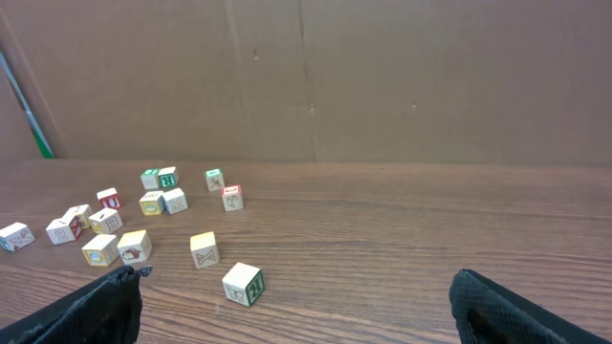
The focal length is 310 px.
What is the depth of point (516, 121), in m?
0.521
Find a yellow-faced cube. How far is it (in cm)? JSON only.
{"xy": [151, 201], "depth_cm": 51.1}
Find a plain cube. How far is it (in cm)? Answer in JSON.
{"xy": [205, 252], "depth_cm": 38.1}
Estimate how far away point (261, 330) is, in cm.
29.7
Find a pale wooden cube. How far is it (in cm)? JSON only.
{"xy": [243, 280], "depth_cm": 31.9}
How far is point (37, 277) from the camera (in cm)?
40.4
